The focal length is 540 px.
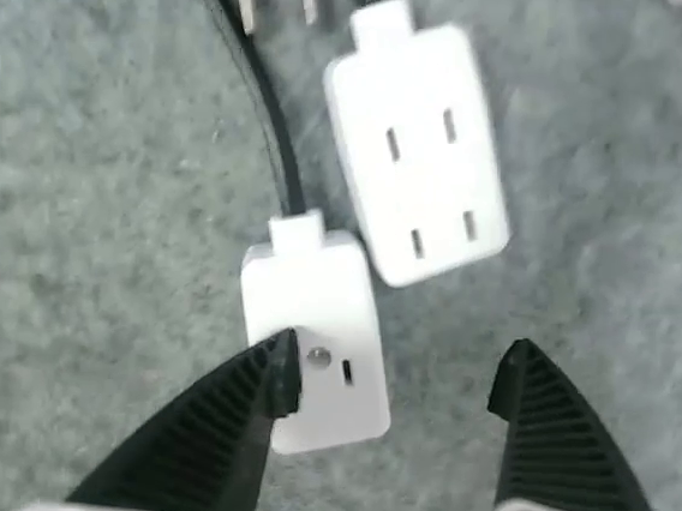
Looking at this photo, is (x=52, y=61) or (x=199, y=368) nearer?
(x=52, y=61)

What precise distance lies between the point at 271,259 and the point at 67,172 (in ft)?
0.166

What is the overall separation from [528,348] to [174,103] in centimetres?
9.4

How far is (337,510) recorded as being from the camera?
16.2 centimetres

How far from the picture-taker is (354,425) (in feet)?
0.421

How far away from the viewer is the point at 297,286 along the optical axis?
0.395ft

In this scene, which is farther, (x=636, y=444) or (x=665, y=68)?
(x=636, y=444)

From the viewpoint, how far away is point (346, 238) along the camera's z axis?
4.90 inches

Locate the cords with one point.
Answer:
[274,128]

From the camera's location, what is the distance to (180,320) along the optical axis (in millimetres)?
137

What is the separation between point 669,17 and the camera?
13.1 centimetres

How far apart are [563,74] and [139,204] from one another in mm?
105

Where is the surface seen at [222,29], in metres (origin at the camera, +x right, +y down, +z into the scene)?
(-0.025, -0.049, 0.117)

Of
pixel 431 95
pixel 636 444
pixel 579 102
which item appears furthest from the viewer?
pixel 636 444

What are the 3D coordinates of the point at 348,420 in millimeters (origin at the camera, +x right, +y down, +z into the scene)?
(2, 39, 128)

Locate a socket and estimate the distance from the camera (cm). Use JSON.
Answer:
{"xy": [317, 343], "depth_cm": 12.3}

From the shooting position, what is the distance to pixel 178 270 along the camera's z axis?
0.436ft

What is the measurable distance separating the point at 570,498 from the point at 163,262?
99 millimetres

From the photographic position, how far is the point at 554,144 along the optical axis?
0.447ft
